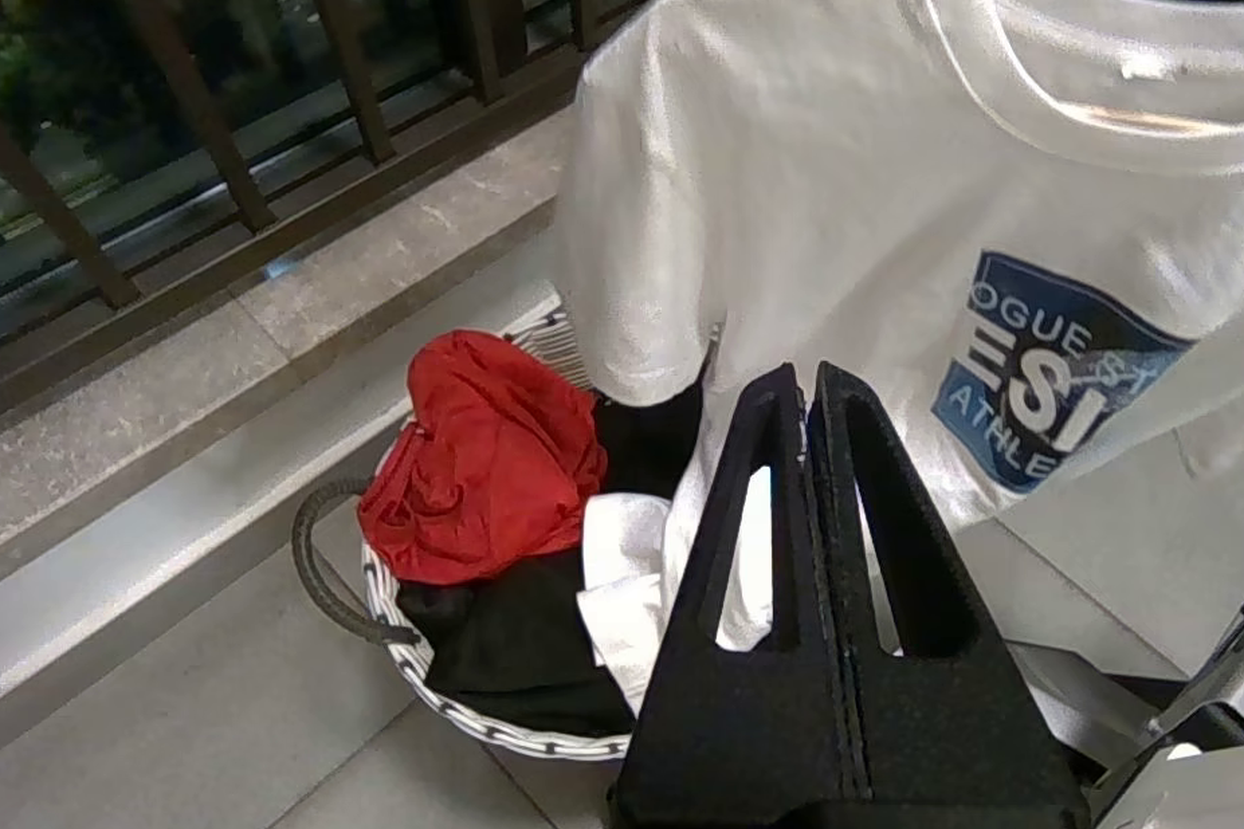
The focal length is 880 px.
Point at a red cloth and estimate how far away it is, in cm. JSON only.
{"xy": [485, 487], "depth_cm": 66.9}
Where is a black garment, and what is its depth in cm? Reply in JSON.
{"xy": [514, 668], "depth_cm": 70.8}
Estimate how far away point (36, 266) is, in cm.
77.5
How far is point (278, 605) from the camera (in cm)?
108.2
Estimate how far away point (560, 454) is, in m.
0.70
